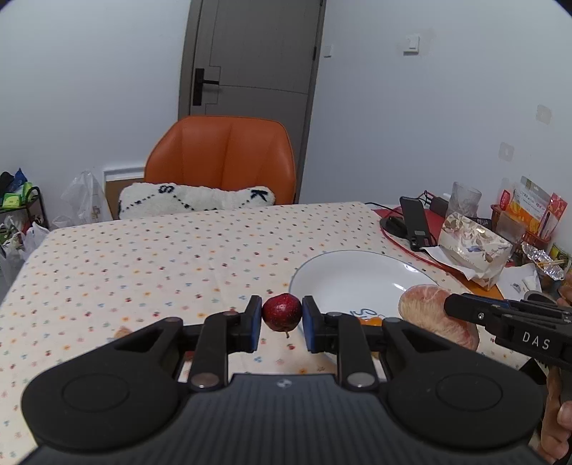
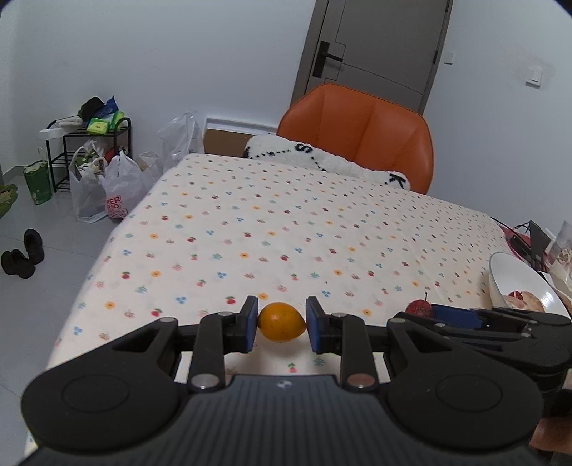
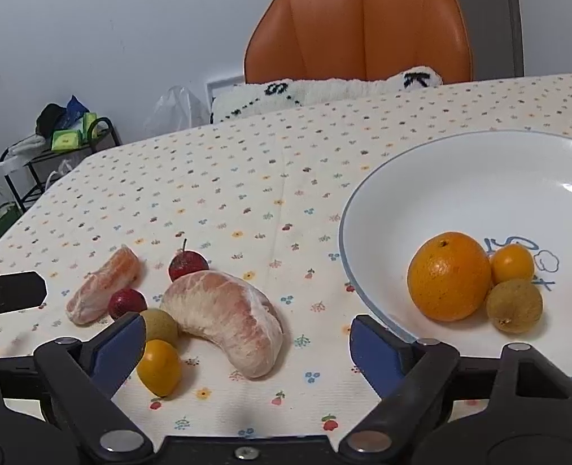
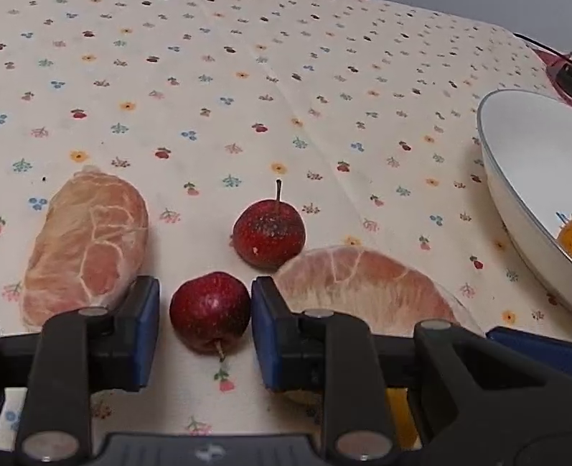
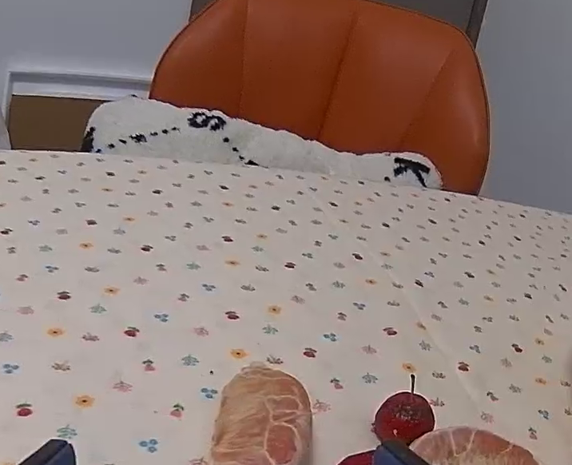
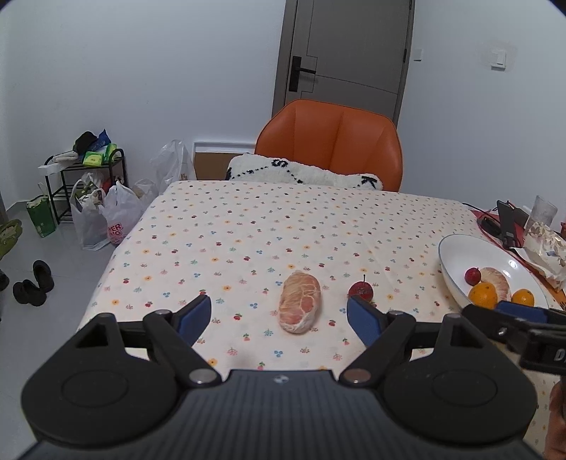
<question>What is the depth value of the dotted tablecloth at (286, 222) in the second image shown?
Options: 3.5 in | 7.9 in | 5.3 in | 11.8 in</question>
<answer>11.8 in</answer>
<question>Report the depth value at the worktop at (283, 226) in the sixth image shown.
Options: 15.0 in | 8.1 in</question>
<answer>15.0 in</answer>
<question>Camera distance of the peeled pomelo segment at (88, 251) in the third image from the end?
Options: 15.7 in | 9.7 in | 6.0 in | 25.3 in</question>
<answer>6.0 in</answer>
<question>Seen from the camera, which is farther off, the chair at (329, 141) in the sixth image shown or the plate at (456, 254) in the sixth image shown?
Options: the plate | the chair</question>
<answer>the chair</answer>
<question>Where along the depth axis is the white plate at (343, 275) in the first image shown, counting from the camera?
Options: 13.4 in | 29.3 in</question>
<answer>13.4 in</answer>
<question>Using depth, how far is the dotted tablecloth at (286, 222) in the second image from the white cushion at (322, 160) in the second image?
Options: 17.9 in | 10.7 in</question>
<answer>17.9 in</answer>
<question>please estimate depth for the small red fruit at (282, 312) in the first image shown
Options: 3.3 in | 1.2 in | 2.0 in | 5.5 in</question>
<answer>5.5 in</answer>
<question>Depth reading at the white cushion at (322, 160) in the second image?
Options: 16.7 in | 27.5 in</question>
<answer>27.5 in</answer>
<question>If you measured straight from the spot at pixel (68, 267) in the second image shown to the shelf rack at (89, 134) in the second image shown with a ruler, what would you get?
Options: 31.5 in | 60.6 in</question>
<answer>31.5 in</answer>
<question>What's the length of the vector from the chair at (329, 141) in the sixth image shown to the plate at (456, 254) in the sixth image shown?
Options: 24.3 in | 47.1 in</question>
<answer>24.3 in</answer>
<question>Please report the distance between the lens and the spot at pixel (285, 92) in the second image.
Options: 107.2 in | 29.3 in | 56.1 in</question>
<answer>56.1 in</answer>
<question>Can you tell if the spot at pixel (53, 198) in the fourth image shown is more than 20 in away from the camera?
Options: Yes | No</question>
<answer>No</answer>
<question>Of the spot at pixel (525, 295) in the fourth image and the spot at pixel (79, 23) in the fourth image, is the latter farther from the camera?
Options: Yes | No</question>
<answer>Yes</answer>
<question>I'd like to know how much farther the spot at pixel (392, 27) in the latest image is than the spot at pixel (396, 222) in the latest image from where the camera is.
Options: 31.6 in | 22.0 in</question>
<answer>31.6 in</answer>
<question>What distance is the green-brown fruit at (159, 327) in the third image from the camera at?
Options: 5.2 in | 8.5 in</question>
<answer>8.5 in</answer>
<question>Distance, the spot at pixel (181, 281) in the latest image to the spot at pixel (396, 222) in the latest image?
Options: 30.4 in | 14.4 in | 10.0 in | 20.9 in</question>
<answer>14.4 in</answer>
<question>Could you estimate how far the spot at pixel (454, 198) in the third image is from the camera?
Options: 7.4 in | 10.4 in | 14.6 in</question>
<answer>10.4 in</answer>
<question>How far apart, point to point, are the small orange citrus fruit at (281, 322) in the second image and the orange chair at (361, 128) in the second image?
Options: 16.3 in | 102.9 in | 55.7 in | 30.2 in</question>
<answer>30.2 in</answer>
